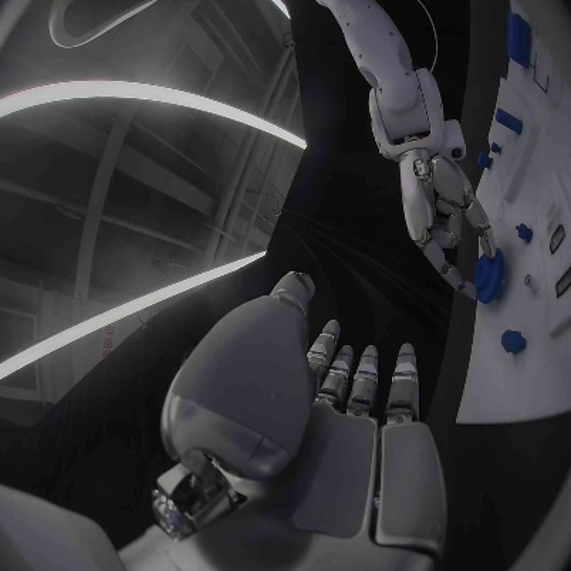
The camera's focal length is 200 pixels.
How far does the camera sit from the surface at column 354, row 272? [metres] ~1.11 metres
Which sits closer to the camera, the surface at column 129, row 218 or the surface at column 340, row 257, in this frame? The surface at column 340, row 257
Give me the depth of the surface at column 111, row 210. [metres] ~1.51 metres
